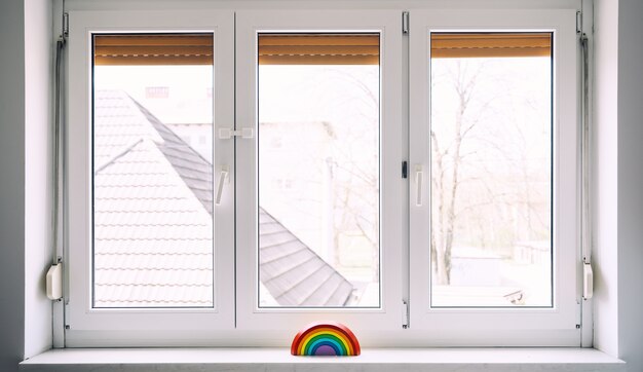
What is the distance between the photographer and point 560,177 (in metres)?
1.93

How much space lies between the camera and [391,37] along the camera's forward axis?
1.94 meters

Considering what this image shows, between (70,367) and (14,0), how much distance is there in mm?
1172

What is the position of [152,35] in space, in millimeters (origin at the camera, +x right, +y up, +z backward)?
(-592, 527, -1982)

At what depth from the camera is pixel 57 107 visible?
1.95 metres

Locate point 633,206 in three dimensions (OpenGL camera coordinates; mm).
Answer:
(995, -64, -1806)

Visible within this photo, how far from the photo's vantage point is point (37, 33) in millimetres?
1871

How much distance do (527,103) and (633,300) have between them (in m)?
0.73

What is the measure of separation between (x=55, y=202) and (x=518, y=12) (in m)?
1.71

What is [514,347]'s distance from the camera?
6.37 feet

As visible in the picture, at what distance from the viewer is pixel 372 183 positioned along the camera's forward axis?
197 centimetres

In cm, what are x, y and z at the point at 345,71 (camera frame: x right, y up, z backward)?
(8, 40, -197)

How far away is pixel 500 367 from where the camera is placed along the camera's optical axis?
5.85 feet

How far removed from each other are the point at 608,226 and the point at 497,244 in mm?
355

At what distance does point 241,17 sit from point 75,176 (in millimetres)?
789

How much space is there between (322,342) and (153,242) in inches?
26.9

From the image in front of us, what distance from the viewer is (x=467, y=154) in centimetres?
197

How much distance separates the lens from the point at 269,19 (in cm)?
194
